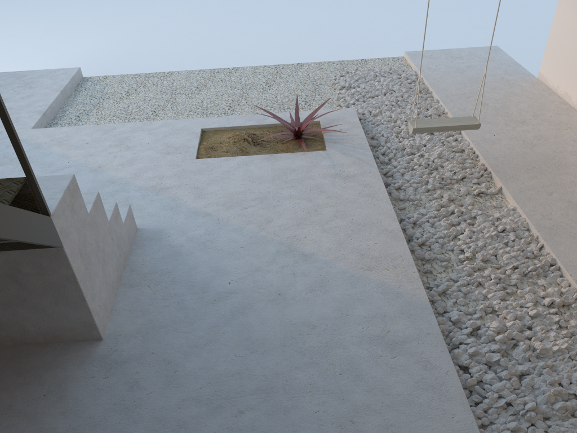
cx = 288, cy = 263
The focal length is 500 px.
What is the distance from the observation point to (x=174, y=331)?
8.08ft

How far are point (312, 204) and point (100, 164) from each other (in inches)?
68.8

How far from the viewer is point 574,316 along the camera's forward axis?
2.55 meters

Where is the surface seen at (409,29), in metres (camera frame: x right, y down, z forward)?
(2.13, -4.14, 8.78)

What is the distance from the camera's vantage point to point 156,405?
2137 millimetres

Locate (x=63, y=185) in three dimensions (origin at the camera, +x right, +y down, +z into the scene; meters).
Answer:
(-0.97, -0.34, 2.16)

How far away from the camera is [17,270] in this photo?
2.14 metres

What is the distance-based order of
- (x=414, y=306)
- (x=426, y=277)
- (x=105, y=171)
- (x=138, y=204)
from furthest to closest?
(x=105, y=171)
(x=138, y=204)
(x=426, y=277)
(x=414, y=306)

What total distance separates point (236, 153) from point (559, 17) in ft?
10.6

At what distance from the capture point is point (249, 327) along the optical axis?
246 centimetres

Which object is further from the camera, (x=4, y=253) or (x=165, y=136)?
(x=165, y=136)

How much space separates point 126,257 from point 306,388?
138cm

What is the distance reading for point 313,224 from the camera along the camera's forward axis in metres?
3.11

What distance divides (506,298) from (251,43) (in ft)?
24.1

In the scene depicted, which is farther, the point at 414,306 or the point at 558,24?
the point at 558,24

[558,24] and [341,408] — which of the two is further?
[558,24]

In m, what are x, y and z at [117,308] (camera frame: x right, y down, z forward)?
(-0.90, 0.24, 2.61)

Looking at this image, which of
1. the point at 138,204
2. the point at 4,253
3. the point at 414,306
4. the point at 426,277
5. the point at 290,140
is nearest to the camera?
the point at 4,253

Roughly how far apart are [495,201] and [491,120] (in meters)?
1.20

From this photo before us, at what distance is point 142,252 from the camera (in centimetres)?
297

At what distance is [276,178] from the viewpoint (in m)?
3.55

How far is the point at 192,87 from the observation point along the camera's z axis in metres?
5.31

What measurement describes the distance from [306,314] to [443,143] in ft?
7.56
